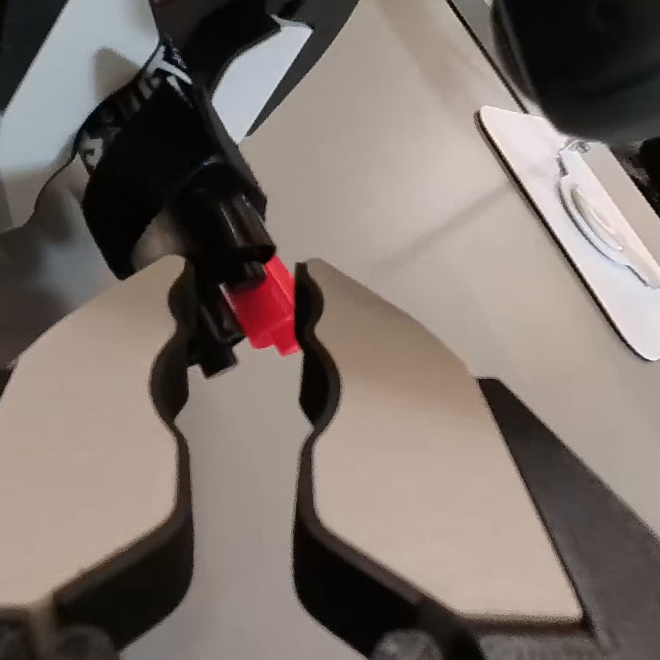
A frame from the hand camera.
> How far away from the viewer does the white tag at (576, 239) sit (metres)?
0.50
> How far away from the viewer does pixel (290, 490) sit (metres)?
0.21
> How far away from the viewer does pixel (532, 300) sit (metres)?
0.41
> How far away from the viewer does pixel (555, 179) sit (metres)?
0.54
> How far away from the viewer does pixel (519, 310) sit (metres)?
0.39
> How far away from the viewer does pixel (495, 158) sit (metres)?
0.49
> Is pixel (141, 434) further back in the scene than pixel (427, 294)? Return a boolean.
false
